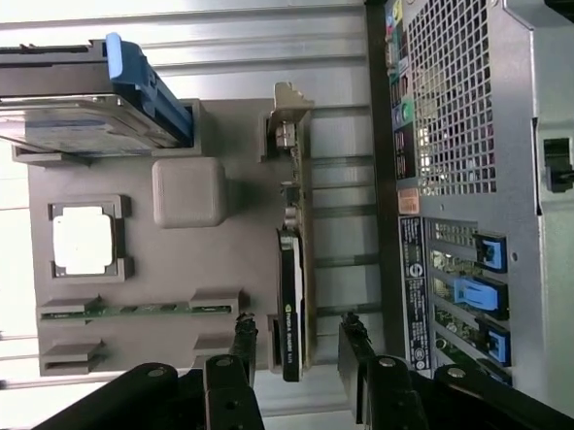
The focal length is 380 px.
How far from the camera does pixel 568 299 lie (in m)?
0.141

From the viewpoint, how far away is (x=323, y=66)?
0.988ft

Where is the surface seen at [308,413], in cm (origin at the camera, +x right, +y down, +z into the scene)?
(1.7, 16.1, 31.0)

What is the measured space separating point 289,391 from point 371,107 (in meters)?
0.234

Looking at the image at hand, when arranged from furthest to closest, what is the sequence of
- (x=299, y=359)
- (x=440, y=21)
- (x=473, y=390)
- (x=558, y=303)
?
(x=299, y=359), (x=440, y=21), (x=558, y=303), (x=473, y=390)

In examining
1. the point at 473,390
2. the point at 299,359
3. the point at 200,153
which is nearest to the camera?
the point at 473,390

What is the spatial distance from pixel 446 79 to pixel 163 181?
154 mm

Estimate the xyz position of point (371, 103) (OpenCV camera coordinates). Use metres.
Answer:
(0.063, -0.084, 0.287)

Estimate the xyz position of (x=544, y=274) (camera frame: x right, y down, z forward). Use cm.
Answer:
(9.4, 2.2, 14.0)

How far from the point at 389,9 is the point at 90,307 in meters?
0.307

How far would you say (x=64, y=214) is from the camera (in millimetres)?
274

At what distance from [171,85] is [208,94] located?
3.0 centimetres

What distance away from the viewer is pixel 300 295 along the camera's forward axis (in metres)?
0.225

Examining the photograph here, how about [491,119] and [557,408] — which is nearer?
[557,408]

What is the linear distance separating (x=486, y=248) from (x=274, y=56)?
213mm

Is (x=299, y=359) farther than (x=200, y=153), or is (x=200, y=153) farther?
(x=200, y=153)

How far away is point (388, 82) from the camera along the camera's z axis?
28.5 cm

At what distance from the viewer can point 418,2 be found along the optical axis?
228 millimetres

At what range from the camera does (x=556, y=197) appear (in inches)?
5.50

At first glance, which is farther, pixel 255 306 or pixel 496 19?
pixel 255 306

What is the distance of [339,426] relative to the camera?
1.020ft

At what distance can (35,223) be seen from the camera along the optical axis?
0.942ft
